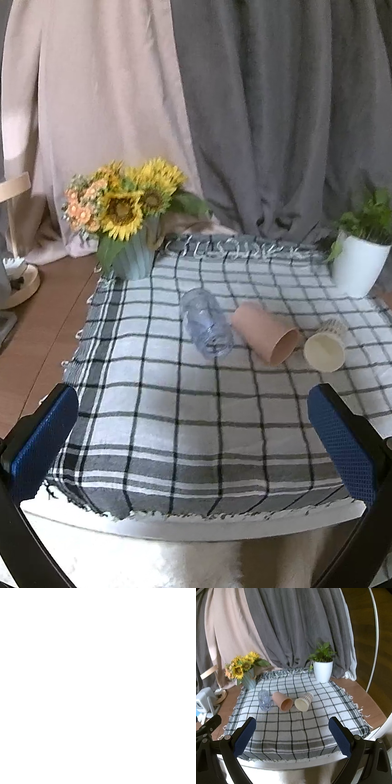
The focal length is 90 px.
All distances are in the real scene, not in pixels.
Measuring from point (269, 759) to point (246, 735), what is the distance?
0.425 metres

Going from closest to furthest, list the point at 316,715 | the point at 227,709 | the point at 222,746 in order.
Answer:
the point at 222,746
the point at 316,715
the point at 227,709

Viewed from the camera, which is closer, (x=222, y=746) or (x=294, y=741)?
(x=222, y=746)

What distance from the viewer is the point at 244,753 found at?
285 millimetres

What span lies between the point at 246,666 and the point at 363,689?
80.1 centimetres

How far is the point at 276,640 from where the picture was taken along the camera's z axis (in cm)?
60.8

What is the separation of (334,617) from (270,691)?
26.02 inches

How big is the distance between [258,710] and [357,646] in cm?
77.6

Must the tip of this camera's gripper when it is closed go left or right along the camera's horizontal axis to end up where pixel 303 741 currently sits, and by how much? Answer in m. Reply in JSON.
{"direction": "right", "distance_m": 0.039}

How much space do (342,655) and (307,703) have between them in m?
0.420

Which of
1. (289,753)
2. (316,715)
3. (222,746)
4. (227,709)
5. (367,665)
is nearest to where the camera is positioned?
(222,746)

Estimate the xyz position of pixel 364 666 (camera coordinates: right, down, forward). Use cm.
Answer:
(47.4, -13.8, 48.5)

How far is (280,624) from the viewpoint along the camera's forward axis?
0.545 m

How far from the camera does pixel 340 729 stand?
0.077m

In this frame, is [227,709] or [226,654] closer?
[227,709]

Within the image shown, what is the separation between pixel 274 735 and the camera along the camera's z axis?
1.131 feet

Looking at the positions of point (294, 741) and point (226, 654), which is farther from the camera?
point (226, 654)

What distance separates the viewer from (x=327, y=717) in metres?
0.392

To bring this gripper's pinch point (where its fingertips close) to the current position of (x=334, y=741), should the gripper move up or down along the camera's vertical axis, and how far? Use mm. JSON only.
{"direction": "down", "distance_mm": 167}

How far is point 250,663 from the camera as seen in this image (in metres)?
0.537

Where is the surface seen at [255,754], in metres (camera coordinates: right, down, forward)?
(-0.158, 0.280, 0.284)

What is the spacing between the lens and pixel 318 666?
22.57 inches

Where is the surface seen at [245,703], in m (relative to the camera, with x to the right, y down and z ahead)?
(-0.312, 0.110, 0.532)

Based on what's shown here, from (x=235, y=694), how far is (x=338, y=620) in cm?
95.4

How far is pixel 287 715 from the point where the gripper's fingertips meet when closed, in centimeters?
32.1

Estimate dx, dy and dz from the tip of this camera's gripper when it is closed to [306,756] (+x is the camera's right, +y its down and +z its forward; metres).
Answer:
(0.052, 0.241, 0.170)

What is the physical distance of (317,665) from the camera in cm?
57.0
